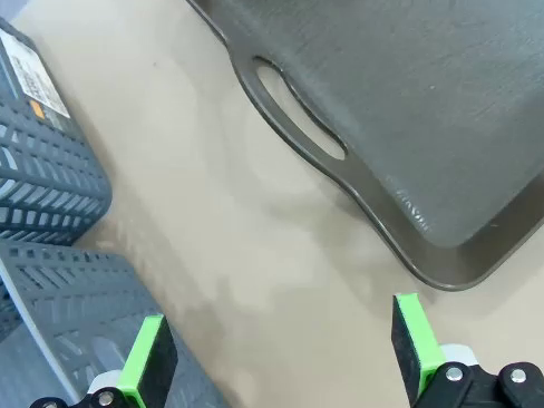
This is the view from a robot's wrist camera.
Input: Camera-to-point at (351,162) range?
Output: 9.2 inches
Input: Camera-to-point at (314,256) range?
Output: 9.6 inches
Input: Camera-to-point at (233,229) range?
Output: 10.0 inches
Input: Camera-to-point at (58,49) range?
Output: 11.5 inches
